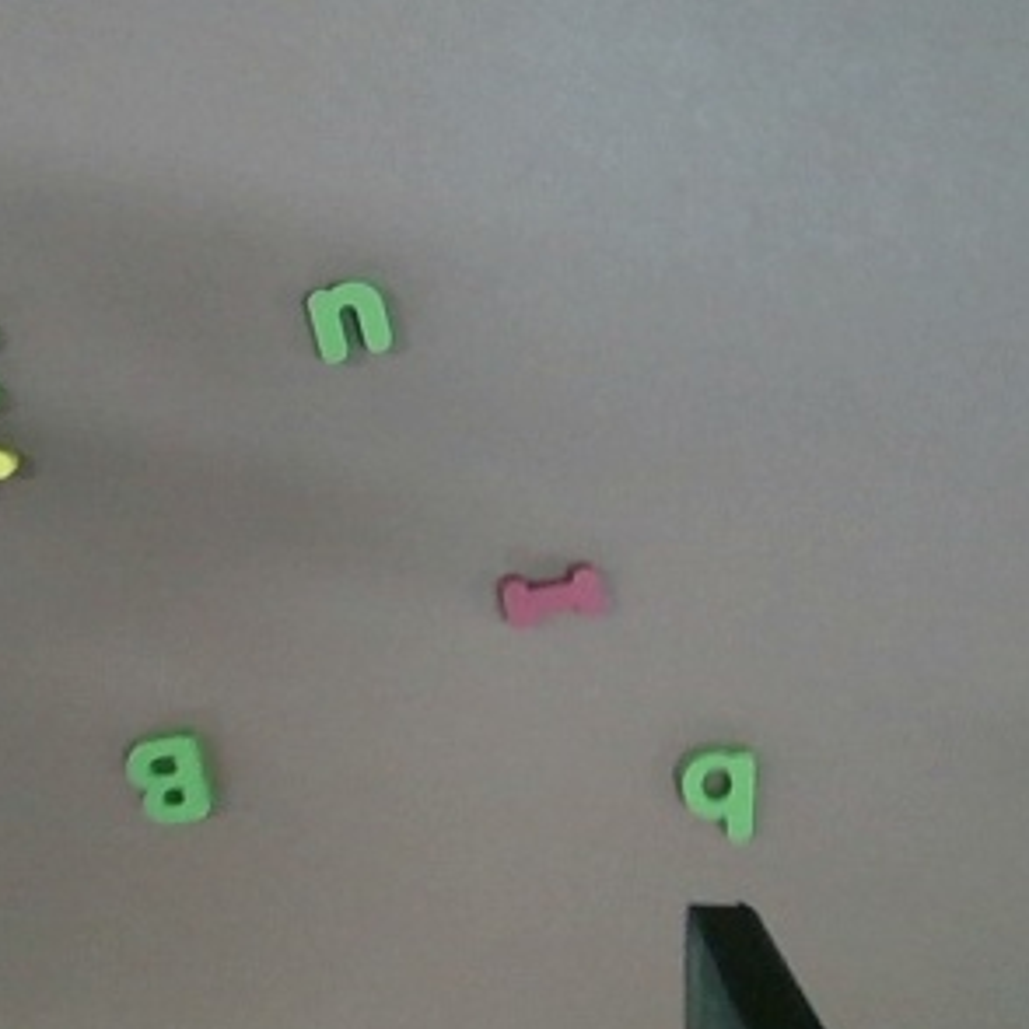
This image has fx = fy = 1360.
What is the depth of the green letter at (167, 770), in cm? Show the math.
True size: about 3.3 cm
Edge pixels: (159, 737), (181, 825)
Size in pixels = sqrt((181 - 159)^2 + (825 - 737)^2) = 91 px
Depth = focal length * true size / size in pixels = 1360 * 3.3 / 91 = 49.3 cm
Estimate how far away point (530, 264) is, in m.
0.43
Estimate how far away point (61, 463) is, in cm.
45.1
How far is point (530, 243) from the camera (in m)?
0.43
